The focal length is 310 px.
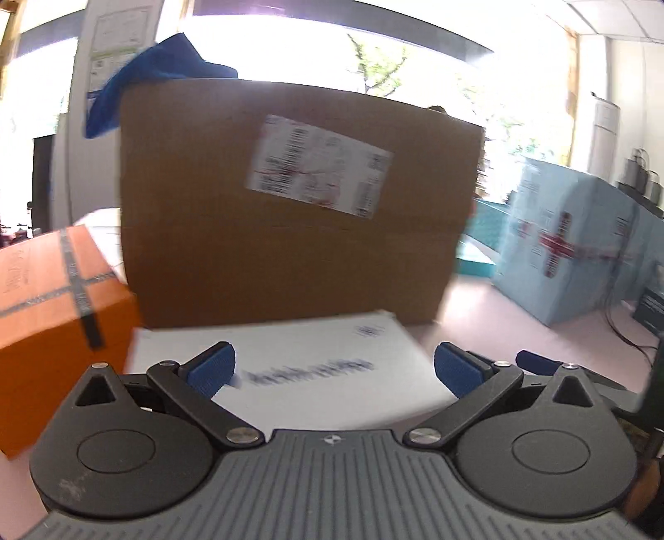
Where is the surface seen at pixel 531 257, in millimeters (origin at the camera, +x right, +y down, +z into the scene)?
(371, -27, 494)

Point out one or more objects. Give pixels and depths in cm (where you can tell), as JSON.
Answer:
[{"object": "large brown carton", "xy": [291, 216], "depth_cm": 31.3}, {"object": "orange taped box", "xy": [54, 316]}, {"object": "red cross", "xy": [557, 245], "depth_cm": 43.8}, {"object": "flat white box", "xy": [299, 366]}]

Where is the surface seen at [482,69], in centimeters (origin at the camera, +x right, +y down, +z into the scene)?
(206.2, -278.9, 326.0)

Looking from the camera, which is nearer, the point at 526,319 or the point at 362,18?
the point at 526,319

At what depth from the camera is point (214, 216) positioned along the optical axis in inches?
11.45

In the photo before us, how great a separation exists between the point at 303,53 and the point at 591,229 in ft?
11.701

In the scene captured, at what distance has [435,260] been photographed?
0.389m

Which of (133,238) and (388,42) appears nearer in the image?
(133,238)

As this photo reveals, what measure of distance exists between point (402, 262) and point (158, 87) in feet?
1.101

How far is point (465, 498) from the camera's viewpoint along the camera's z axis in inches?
1.60

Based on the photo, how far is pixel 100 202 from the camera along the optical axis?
127.9 cm

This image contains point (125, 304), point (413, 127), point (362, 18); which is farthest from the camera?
point (362, 18)

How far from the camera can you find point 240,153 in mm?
272

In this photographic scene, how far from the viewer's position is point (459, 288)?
601 millimetres

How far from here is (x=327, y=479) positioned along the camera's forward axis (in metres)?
0.048

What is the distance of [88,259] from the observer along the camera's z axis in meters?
0.290

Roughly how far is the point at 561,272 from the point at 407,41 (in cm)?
384.8

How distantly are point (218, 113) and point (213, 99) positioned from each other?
0.015 meters
